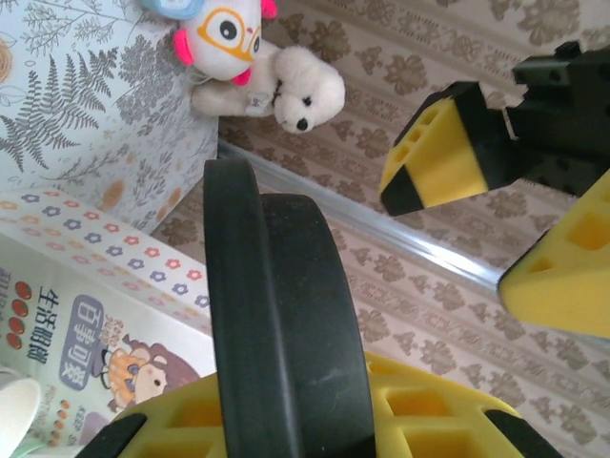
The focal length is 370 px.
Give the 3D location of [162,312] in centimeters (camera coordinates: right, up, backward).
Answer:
(-10.8, -6.2, -27.6)

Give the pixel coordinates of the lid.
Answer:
(284, 315)

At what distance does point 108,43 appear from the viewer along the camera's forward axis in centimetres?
37.8

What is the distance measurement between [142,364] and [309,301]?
27.7 cm

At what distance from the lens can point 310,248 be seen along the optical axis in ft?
0.200

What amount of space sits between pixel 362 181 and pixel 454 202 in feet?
0.605

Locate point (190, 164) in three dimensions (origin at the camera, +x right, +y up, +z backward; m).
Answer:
(-0.215, 0.117, -0.680)

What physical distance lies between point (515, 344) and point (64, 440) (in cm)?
75.2

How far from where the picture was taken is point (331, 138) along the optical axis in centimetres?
73.0

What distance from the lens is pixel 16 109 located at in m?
0.316

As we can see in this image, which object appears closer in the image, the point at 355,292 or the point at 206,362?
the point at 206,362

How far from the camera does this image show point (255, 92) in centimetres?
56.9

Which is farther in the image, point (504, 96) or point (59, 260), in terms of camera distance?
point (504, 96)

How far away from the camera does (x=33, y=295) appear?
0.289 metres

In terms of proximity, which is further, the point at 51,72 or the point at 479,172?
the point at 51,72

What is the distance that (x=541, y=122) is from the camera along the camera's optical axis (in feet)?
0.562

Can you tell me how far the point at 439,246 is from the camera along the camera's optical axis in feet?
2.642

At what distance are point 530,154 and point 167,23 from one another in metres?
0.440
